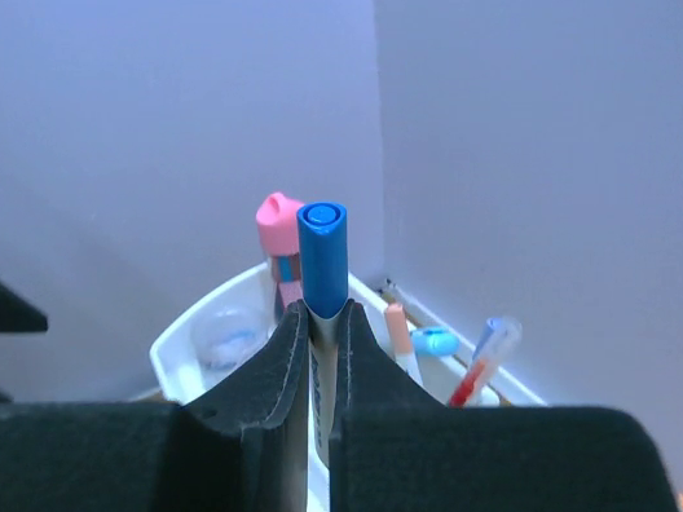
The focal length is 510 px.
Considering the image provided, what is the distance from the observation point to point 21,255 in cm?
57.6

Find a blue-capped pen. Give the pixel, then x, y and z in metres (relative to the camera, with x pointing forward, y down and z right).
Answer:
(322,254), at (0.126, 0.000, -0.005)

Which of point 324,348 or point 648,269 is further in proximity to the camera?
point 648,269

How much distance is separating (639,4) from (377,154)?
0.424m

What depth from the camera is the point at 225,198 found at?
0.674 m

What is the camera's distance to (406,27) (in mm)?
623

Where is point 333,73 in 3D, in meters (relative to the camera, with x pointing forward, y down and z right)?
(0.671, -0.243, -0.011)

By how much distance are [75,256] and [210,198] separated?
0.174 meters

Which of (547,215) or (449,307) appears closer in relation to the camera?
(547,215)

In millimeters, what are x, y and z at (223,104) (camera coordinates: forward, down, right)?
(616, -185, -144)

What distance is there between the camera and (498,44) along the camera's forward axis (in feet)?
1.688

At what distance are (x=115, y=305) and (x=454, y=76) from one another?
20.12 inches

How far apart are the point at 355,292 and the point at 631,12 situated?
0.314 meters

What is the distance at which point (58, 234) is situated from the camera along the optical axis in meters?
0.587

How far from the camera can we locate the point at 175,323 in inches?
16.87

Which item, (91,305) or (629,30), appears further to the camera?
(91,305)

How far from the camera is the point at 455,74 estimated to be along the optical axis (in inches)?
22.86

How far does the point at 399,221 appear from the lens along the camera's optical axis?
31.32 inches
